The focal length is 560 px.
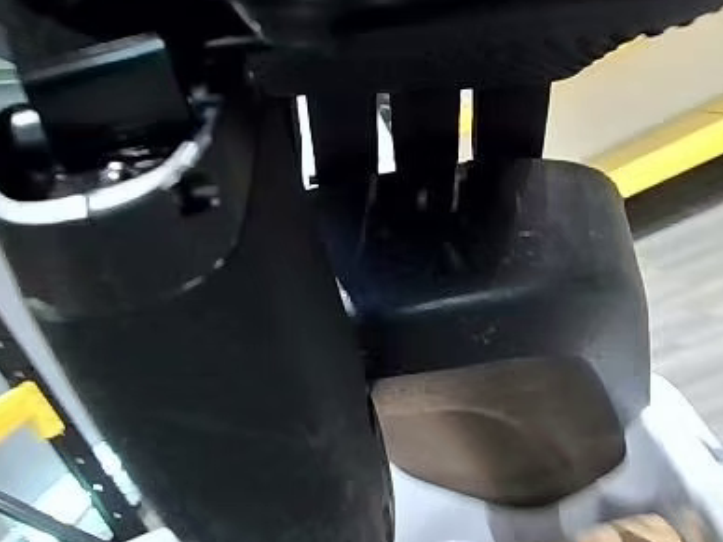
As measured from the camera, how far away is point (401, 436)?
104 millimetres

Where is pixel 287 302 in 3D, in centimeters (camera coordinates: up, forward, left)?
(-0.3, 6.3, 0.8)

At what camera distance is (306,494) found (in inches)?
2.94

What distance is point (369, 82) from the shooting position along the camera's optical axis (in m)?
0.065

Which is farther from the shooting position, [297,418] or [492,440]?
[492,440]

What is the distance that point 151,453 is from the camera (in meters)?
0.068

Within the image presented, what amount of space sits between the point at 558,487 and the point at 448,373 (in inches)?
2.07

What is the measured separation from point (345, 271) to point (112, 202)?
46 mm

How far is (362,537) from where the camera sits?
86 millimetres

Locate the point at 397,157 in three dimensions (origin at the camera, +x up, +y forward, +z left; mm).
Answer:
(22, 107, -7)

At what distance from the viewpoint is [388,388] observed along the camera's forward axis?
8.8 cm

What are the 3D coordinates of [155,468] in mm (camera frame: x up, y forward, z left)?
(-24, 69, 25)

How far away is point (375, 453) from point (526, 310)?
0.031m

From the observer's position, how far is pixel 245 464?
0.229ft

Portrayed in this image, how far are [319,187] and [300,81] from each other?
46 millimetres

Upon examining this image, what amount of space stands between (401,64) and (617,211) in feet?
0.191

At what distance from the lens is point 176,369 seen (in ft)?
0.199

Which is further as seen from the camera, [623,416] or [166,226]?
[623,416]

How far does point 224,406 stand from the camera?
64 mm

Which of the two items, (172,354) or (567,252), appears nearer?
(172,354)

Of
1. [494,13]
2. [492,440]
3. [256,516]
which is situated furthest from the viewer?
[492,440]

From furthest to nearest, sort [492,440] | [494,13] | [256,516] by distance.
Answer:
[492,440], [256,516], [494,13]

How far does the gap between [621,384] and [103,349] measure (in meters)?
0.083
